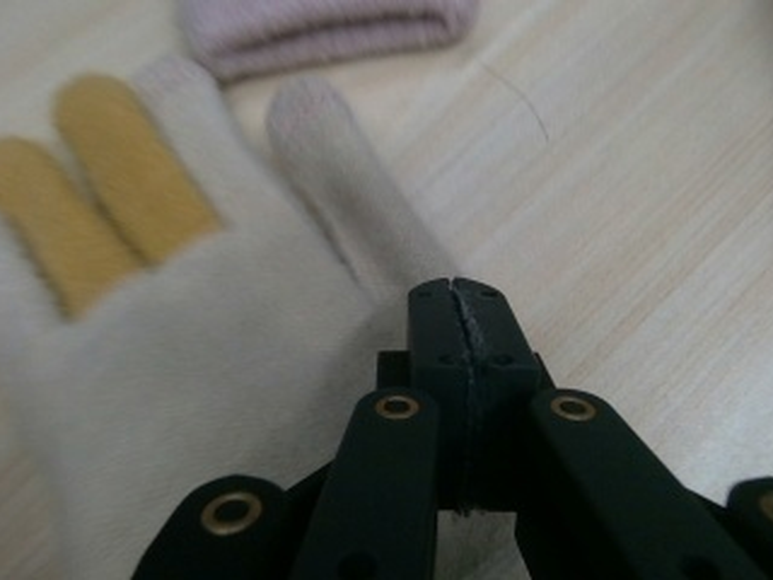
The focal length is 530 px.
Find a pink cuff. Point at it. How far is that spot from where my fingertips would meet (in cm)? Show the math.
Where the fingertips would meet: at (450, 325), depth ≈ 11.4 cm
Pink cuff: at (254, 37), depth ≈ 13.3 cm
Forward = object depth − fingertip depth = 13.3 − 11.4 = 1.9 cm
Right of the fingertips ≈ -4.8 cm
Down from the fingertips ≈ -7.2 cm
Total distance = √(forward² + right² + down²) = √(1.9² + (-4.8)² + (-7.2)²) = 8.9 cm
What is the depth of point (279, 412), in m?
0.098
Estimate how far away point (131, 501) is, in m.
0.092
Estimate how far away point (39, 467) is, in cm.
10.9
